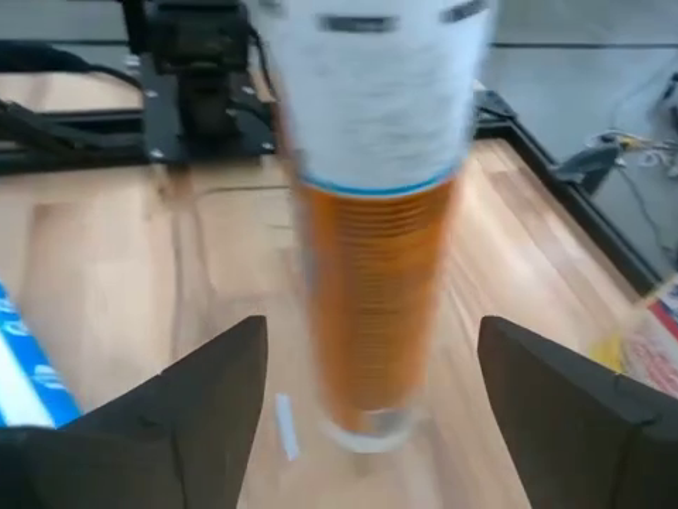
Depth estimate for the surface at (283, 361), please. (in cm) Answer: 33.5 centimeters
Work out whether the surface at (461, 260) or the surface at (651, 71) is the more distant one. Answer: The surface at (651, 71)
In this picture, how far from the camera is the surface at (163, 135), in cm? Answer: 44.9 centimeters
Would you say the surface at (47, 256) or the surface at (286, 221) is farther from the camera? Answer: The surface at (286, 221)
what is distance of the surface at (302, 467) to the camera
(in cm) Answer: 28.8 centimeters
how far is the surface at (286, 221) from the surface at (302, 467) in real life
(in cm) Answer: 22.1 centimeters
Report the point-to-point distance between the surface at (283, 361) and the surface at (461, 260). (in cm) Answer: 19.6 centimeters
